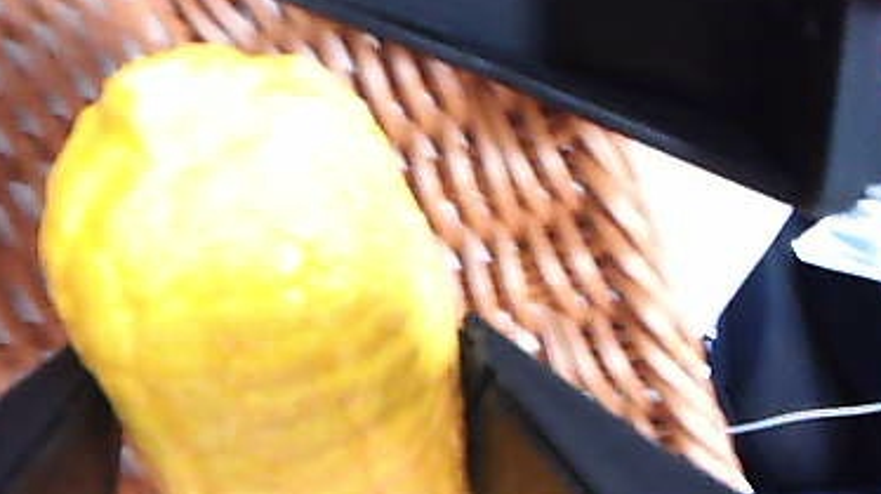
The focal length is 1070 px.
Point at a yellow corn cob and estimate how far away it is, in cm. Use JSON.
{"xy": [262, 323], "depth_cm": 13.3}
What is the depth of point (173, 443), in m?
0.145
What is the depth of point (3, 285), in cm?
19.5
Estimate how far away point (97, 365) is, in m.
0.138
